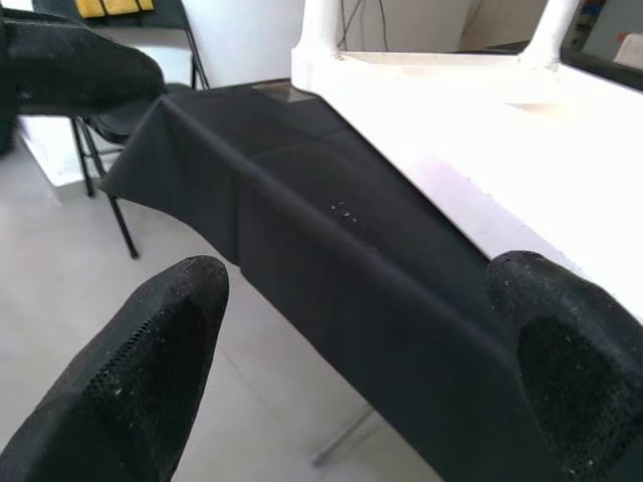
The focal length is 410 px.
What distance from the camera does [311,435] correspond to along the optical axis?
0.82 meters

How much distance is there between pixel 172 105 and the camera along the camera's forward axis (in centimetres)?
38.8

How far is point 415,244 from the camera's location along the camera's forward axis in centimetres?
26.4

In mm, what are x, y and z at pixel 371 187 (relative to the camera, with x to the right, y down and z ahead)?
(39, -40, 312)

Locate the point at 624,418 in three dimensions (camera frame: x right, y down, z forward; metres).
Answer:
(0.044, 0.026, 0.059)

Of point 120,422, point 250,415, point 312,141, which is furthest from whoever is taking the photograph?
point 250,415

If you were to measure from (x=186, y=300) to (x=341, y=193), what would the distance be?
0.767ft

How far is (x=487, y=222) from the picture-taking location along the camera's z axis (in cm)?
26.3

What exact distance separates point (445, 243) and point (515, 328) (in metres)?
0.18

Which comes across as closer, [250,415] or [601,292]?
[601,292]

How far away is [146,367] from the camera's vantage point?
0.06 metres

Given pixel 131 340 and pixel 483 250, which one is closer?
pixel 131 340

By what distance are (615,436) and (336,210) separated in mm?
233

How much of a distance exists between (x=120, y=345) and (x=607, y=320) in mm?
79

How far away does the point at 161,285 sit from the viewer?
3.07 inches

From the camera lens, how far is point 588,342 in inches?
2.58

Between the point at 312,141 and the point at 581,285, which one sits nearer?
the point at 581,285

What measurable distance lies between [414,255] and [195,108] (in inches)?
10.19

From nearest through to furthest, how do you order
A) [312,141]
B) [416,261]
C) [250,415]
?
1. [416,261]
2. [312,141]
3. [250,415]

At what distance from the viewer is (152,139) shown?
1.335ft

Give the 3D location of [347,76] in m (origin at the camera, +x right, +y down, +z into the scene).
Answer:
(0.025, -0.155, 0.387)

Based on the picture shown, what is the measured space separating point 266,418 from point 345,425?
0.16 m

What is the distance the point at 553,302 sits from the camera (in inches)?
2.96
